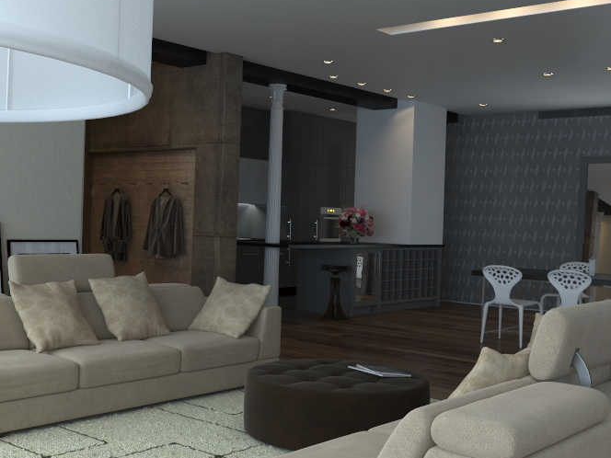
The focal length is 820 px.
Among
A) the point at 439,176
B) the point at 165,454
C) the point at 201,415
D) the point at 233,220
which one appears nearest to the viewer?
the point at 165,454

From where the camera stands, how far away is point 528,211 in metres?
12.5

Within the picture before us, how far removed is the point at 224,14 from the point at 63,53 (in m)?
6.60

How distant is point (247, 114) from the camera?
42.2 ft

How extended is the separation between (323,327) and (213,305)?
3613mm

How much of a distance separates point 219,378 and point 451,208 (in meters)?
8.41

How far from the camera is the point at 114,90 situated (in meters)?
1.05

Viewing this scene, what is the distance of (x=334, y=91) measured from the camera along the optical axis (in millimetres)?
10640

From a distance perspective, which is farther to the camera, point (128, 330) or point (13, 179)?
point (13, 179)

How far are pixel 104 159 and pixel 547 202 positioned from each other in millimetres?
6541

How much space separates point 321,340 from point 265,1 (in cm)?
356

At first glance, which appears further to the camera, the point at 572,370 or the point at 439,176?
the point at 439,176

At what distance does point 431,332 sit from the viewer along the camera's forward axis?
371 inches

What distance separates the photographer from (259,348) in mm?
5893

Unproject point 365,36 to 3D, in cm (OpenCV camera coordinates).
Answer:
(57, -183, 774)

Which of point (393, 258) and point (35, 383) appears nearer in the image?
point (35, 383)

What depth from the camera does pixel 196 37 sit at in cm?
794

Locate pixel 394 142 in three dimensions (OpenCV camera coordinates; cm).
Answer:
(128, -126, 1186)

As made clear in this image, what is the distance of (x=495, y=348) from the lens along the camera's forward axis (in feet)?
27.6

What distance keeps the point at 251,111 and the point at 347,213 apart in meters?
2.83

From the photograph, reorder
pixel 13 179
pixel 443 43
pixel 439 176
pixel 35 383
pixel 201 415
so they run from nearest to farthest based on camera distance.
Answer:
pixel 35 383 < pixel 201 415 < pixel 13 179 < pixel 443 43 < pixel 439 176

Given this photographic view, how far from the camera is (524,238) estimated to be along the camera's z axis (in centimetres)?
1255

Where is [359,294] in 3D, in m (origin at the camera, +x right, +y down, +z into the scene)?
(0.70, 0.86, 10.82)
